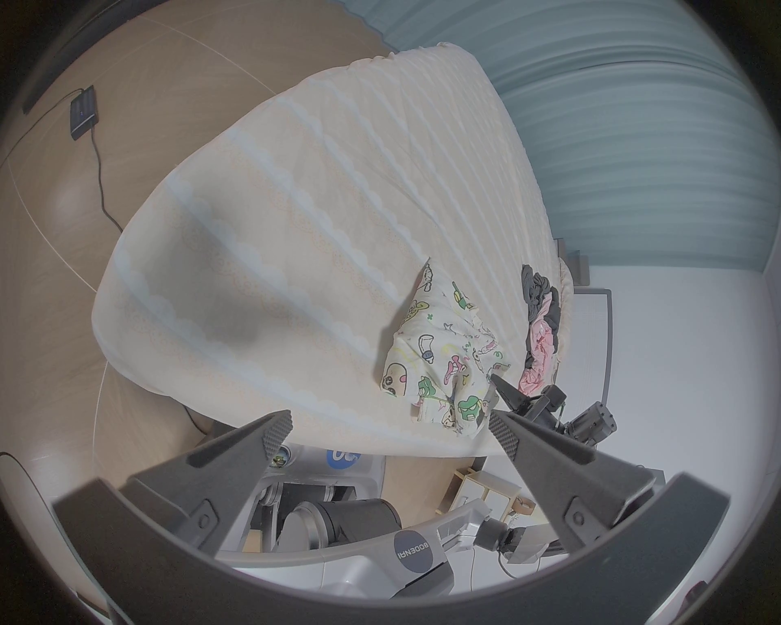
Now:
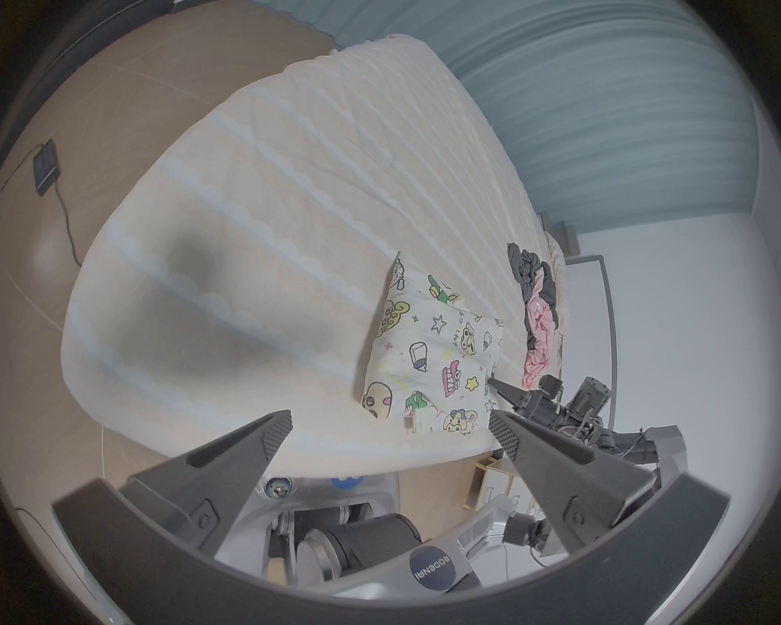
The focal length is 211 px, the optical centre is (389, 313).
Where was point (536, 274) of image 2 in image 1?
[544, 298]
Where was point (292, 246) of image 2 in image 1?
[345, 237]
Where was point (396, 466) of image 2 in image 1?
[396, 450]
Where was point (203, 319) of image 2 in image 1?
[262, 288]
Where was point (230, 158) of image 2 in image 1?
[300, 146]
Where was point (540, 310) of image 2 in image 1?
[542, 333]
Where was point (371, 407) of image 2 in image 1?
[389, 385]
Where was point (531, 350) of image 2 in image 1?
[527, 369]
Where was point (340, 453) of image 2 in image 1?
[354, 428]
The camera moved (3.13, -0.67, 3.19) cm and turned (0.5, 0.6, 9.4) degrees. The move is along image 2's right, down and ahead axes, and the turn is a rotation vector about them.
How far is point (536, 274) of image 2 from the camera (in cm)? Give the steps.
In image 1: (544, 298)
Lens distortion: too large to triangulate
Depth ≈ 67.6 cm
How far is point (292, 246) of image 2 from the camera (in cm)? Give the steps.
In image 1: (345, 237)
Lens distortion: too large to triangulate
Depth ≈ 18.6 cm
